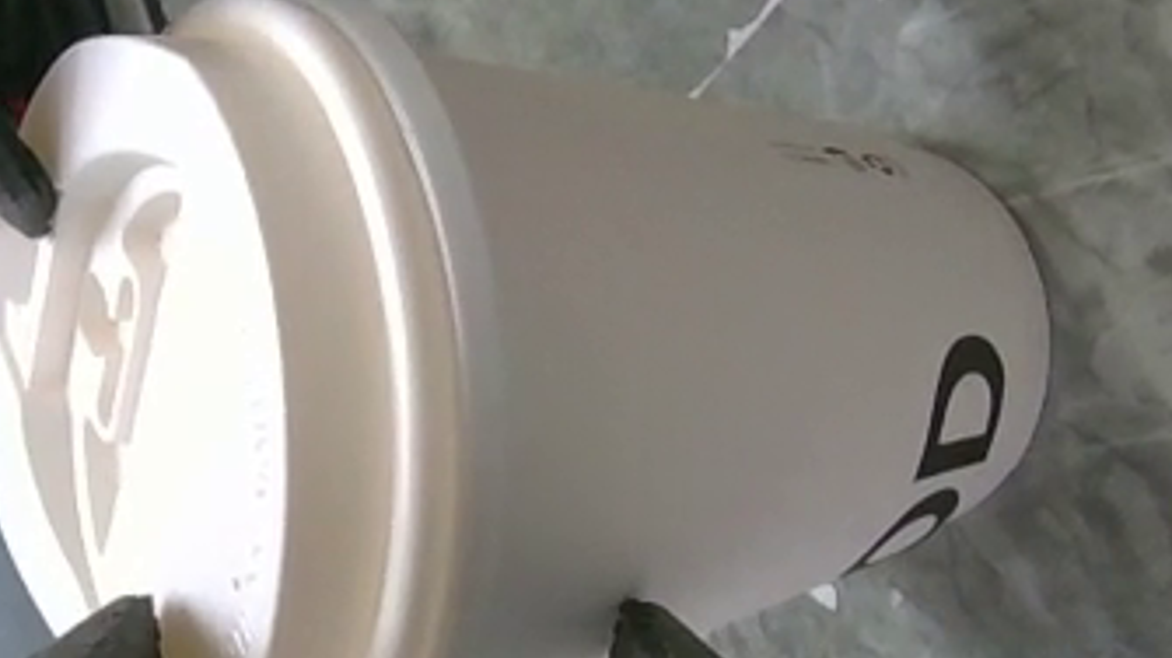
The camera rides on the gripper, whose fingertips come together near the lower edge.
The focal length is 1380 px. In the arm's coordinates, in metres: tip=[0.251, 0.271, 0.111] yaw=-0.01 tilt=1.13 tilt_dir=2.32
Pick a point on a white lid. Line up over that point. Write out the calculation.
White lid: pixel (222, 418)
Where the gripper would land: (964, 523)
Error right in the picture ≈ 0.004 m
Error up in the picture ≈ 0.025 m
Picture right, in the arm's axes = (cos(yaw), sin(yaw)) = (cos(-0.01), sin(-0.01)) = (1.000, -0.010)
Picture up, in the arm's axes = (-sin(yaw), cos(yaw)) = (0.010, 1.000)
Move = error right · picture right + error up · picture up = 0.004 · (1.000, -0.010) + 0.025 · (0.010, 1.000) = (0.004, 0.025) m
Target = tip + move = (0.251, 0.271) + (0.004, 0.025) = (0.255, 0.296) m
Length of the move = √(0.004² + 0.025²) = 0.025 m
Lined up before moving (within 0.02 m)? 0.025 ≥ 0.02, so no
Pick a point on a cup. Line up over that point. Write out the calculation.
Cup: pixel (400, 362)
Where the gripper would land: (964, 523)
Error right in the picture ≈ 0.022 m (measured in the arm's xy plane; from this camera angle, the point appears left of the landing spot)
Error up in the picture ≈ 0.031 m
Picture right, in the arm's axes = (cos(yaw), sin(yaw)) = (cos(-0.01), sin(-0.01)) = (1.000, -0.010)
Picture up, in the arm's axes = (-sin(yaw), cos(yaw)) = (0.010, 1.000)
Move = error right · picture right + error up · picture up = 0.022 · (1.000, -0.010) + 0.031 · (0.010, 1.000) = (0.022, 0.031) m
Target = tip + move = (0.251, 0.271) + (0.022, 0.031) = (0.273, 0.302) m
Length of the move = √(0.022² + 0.031²) = 0.038 m
Lined up before moving (within 0.02 m)? 0.038 ≥ 0.02, so no
